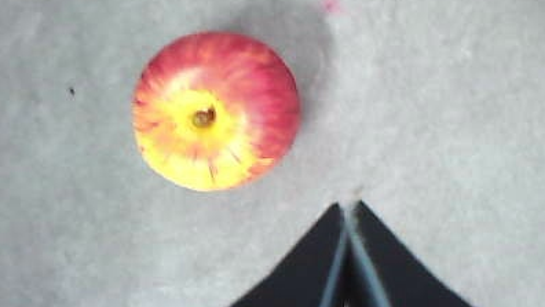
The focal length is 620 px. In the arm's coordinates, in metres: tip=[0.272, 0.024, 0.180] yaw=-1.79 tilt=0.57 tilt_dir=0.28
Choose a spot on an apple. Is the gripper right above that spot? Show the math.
Apple: pixel (216, 106)
Where the gripper would land: (453, 195)
Error right in the picture: about -0.095 m
Error up in the picture: about 0.038 m
Picture right, in the arm's axes = (cos(yaw), sin(yaw)) = (cos(-1.79), sin(-1.79)) = (-0.217, -0.976)
Picture up, in the arm's axes = (-sin(yaw), cos(yaw)) = (0.976, -0.217)
Move = error right * picture right + error up * picture up = -0.095 * (-0.217, -0.976) + 0.038 * (0.976, -0.217) = (0.058, 0.084) m
Goal = tip + move = (0.272, 0.024) + (0.058, 0.084) = (0.330, 0.108) m
Distance to move = sqrt(0.058^2 + 0.084^2) = 0.102 m
Lined up (within 0.02 m)? 0.102 >= 0.02, so no
